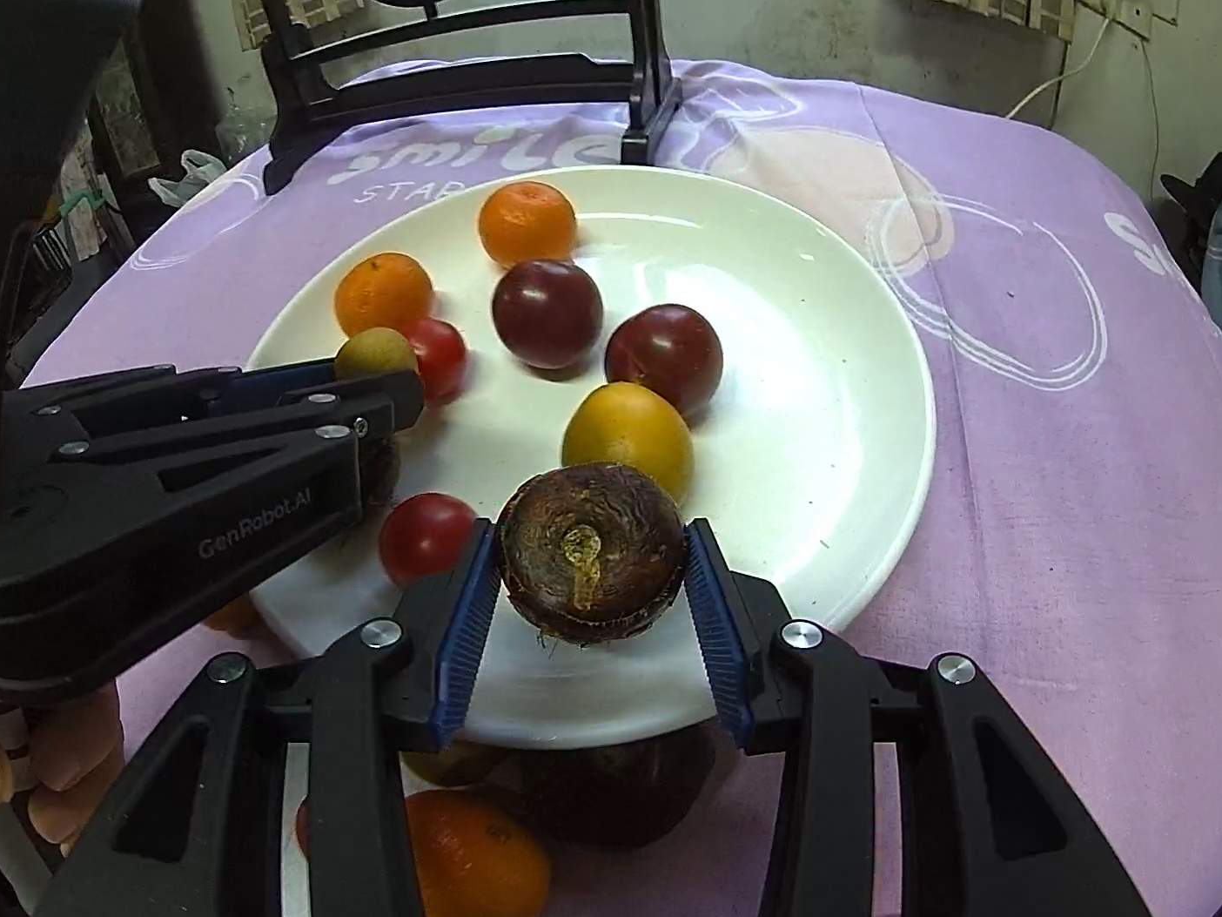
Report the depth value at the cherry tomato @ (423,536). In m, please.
0.135 m.

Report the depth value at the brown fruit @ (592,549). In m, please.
0.106 m.

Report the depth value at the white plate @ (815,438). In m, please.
0.171 m.

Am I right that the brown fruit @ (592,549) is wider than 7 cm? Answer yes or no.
No.

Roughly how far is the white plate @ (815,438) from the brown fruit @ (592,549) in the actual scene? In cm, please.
10.1 cm.

